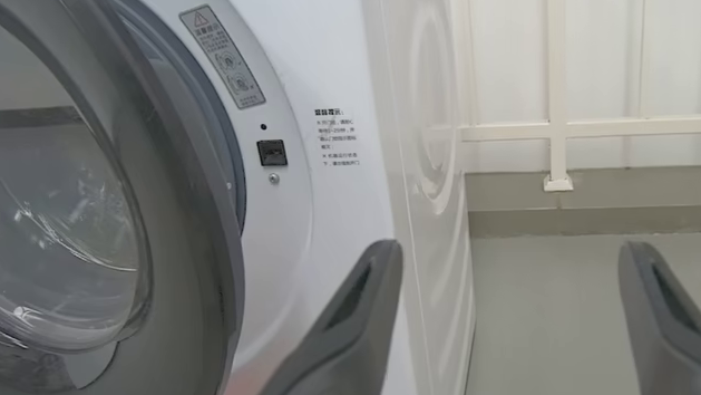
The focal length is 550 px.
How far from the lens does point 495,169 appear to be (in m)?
1.294

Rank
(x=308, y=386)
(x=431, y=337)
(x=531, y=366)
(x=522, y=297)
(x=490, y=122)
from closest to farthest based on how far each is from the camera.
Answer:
(x=308, y=386), (x=431, y=337), (x=531, y=366), (x=522, y=297), (x=490, y=122)

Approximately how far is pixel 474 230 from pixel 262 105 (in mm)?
824

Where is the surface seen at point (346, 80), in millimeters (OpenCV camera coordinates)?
(-4, -86, 408)

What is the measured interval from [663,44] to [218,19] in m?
1.043

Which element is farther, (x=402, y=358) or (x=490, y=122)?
(x=490, y=122)

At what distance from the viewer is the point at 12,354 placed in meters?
0.575

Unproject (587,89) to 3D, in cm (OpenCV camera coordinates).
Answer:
(54.1, -25.1, 117.9)

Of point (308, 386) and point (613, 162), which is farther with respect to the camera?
point (613, 162)

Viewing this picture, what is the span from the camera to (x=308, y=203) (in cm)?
47.6

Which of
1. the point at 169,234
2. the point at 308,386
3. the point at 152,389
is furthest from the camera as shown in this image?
the point at 152,389

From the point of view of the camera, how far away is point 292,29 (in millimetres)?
404

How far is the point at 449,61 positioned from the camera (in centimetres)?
69.7

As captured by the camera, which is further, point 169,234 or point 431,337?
point 431,337

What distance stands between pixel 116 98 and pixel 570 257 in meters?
0.930

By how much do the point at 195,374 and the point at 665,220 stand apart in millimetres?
1058

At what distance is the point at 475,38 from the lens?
3.873 feet

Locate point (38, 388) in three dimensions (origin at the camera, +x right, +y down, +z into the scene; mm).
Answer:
(-273, 170, 568)

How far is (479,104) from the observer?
1.240 meters

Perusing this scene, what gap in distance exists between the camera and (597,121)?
3.663ft

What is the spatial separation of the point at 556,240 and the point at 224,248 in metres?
0.921

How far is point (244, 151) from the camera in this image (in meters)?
0.477

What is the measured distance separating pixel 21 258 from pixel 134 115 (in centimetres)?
32.2
